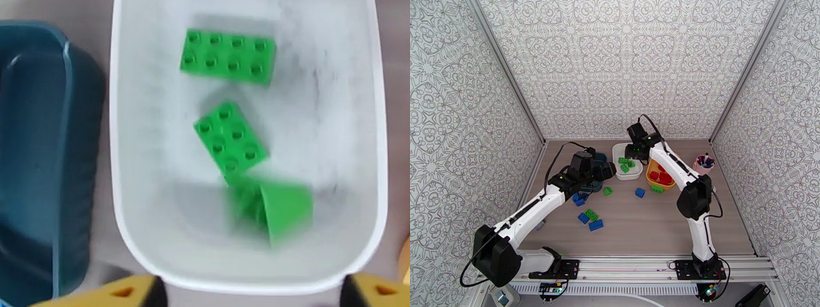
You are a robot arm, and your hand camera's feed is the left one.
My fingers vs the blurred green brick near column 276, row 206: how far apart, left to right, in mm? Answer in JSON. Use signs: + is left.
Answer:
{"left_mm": -9}
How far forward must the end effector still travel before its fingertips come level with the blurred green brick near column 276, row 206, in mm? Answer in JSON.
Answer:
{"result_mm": 126}
